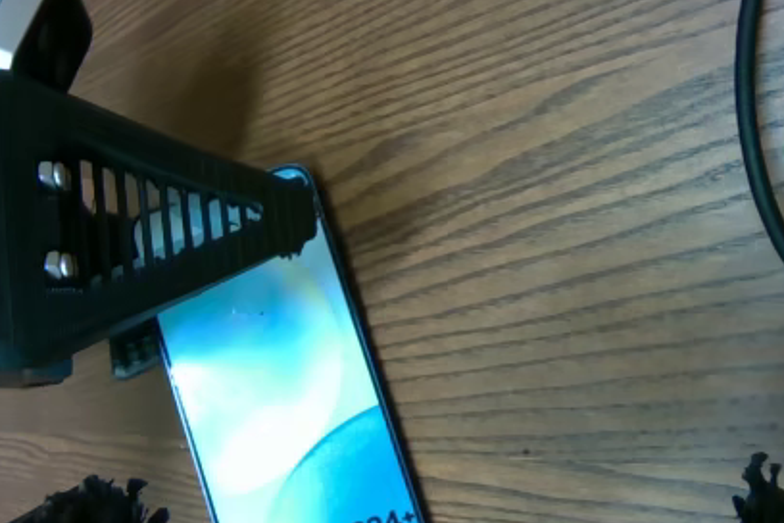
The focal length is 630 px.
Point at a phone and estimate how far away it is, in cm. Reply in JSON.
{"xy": [266, 348], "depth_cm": 23.3}
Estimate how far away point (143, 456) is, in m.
0.35
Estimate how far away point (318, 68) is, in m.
0.25
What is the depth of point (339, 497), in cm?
23.3
